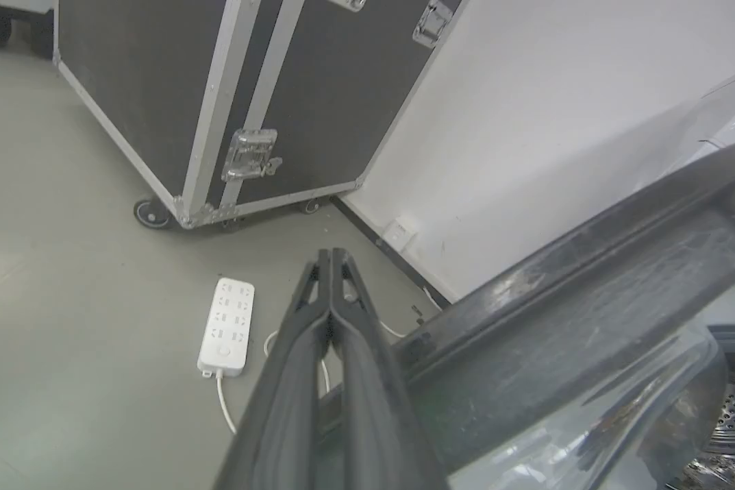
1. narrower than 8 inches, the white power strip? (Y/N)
Y.
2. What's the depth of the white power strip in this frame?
30.2 inches.
